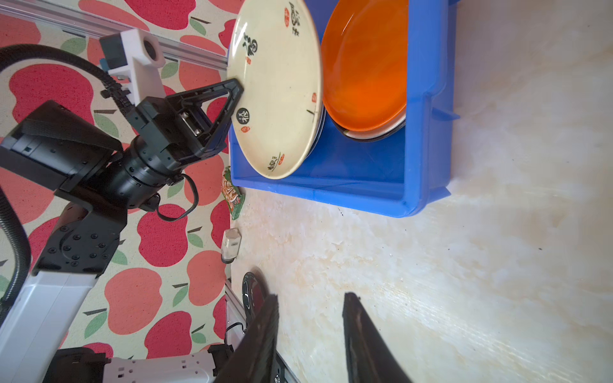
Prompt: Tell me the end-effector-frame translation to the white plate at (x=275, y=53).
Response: 0.029 m left; 0.098 m up; 0.166 m forward.

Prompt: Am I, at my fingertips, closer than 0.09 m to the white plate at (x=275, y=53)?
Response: No.

